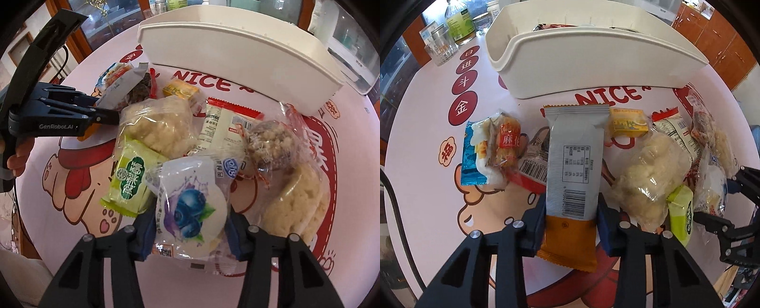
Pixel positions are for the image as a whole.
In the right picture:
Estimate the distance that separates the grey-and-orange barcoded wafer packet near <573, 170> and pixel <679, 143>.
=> 13.1 cm
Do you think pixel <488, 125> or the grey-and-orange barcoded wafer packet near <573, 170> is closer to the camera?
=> the grey-and-orange barcoded wafer packet near <573, 170>
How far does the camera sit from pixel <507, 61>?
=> 9.3 cm
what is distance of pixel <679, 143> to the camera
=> 13.2 cm
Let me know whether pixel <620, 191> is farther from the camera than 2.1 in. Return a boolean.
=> true
